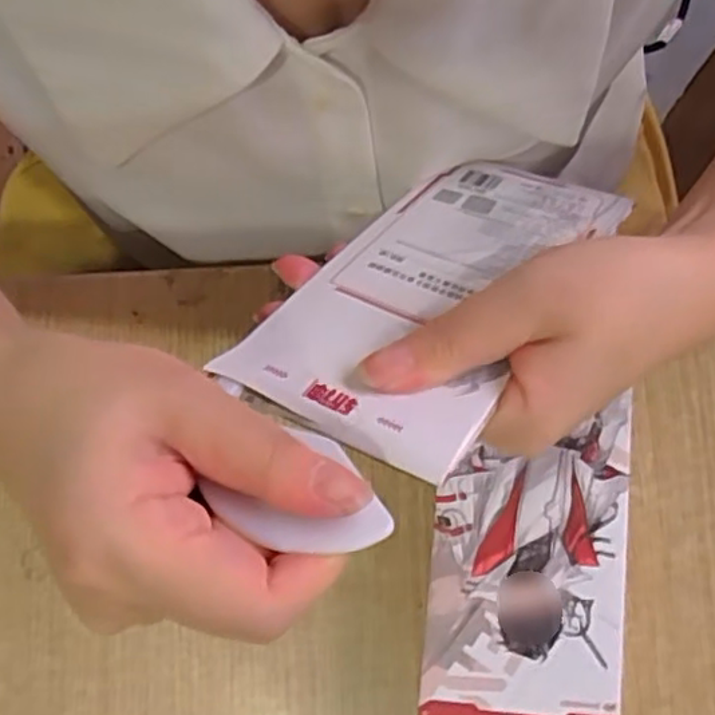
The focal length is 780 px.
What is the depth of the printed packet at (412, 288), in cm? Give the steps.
Opposite edges: (509, 166), (327, 435)
Physical size ≈ 11.4 cm
Apparent size = √((509 - 327)² + (435 - 166)²) = 325 px
Depth = focal length · physical size / apparent size = 780 · 11.4 / 325 = 27.4 cm
